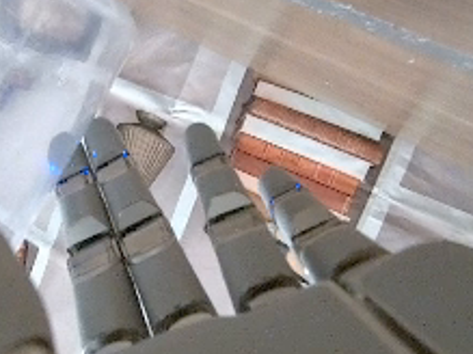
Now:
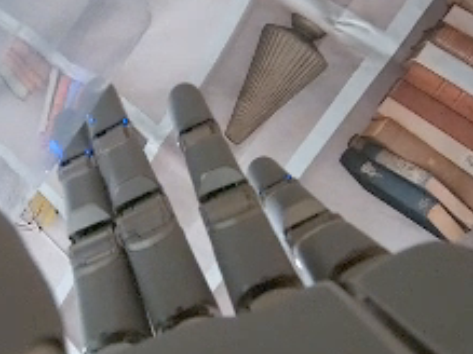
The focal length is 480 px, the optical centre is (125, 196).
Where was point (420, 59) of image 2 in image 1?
[244, 129]
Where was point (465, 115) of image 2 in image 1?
[291, 169]
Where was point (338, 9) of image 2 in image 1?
[171, 101]
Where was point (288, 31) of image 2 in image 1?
[136, 126]
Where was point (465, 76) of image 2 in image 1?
[282, 136]
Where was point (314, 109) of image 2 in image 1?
[172, 188]
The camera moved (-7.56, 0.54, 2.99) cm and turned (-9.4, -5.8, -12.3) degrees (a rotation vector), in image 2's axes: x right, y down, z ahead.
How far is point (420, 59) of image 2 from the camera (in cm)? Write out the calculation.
In image 1: (244, 129)
Lens distortion: small, but non-square pixels can throw off triangulation
Depth by eye ≈ 43.5 cm
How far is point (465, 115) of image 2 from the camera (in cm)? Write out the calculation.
In image 1: (291, 169)
Lens distortion: small, but non-square pixels can throw off triangulation
Depth by eye ≈ 41.9 cm
